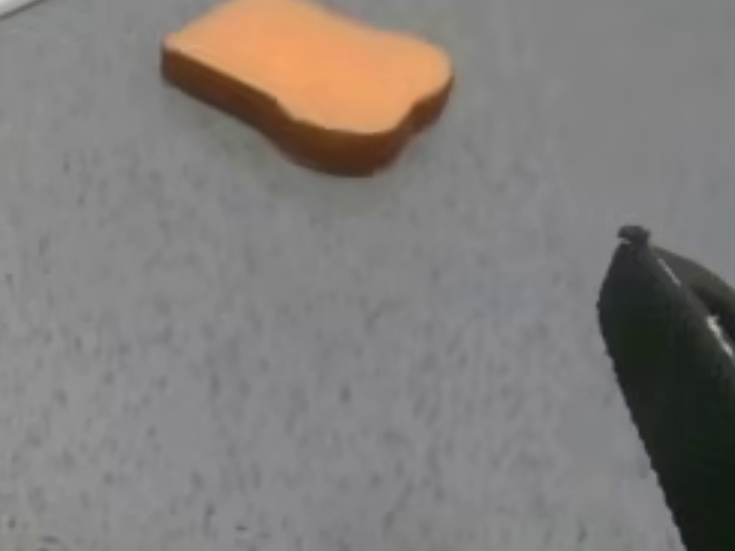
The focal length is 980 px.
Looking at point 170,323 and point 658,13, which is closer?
point 170,323

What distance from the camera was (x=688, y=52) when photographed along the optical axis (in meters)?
0.55

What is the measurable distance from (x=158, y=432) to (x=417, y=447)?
0.08m

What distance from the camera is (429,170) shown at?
17.16 inches

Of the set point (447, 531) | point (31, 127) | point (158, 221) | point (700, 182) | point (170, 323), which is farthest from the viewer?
point (700, 182)

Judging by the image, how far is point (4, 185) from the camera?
0.38 meters

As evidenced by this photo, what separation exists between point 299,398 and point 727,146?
267mm

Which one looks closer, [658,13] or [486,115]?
[486,115]

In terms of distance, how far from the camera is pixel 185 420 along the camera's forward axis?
313 mm

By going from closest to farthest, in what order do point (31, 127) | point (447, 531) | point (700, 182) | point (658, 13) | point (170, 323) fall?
point (447, 531) < point (170, 323) < point (31, 127) < point (700, 182) < point (658, 13)

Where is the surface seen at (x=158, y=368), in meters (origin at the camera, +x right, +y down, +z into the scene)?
(-0.071, 0.032, 0.327)

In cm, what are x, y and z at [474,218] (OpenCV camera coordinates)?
(4.1, -2.3, 41.9)

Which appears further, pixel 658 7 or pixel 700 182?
pixel 658 7

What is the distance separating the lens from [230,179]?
408mm

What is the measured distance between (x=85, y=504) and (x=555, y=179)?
0.26 metres

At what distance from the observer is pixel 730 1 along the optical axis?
607 millimetres

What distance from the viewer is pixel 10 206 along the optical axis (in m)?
0.37

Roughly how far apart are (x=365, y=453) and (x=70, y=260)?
0.430ft

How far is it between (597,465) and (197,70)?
0.776 ft

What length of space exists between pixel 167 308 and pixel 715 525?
10.37 inches

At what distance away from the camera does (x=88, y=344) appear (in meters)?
0.33

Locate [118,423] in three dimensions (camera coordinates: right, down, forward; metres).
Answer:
(-0.080, 0.048, 0.306)

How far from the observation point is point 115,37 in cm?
47.0
